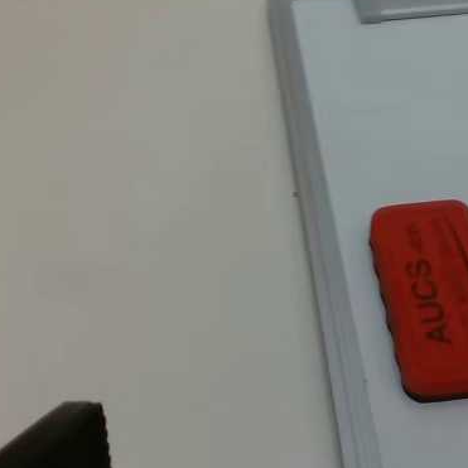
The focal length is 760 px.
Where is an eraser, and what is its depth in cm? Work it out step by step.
Location: (444, 302)
Edge pixels: (421, 203), (467, 397)
Size in the image = √((467 − 421)² + (397 − 203)²) = 199 px
Physical size ≈ 11.2 cm
Depth = focal length × physical size / size in the image = 760 × 11.2 / 199 = 42.8 cm
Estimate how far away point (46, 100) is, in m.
0.518
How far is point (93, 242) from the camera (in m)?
0.445
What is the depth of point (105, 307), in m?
0.418
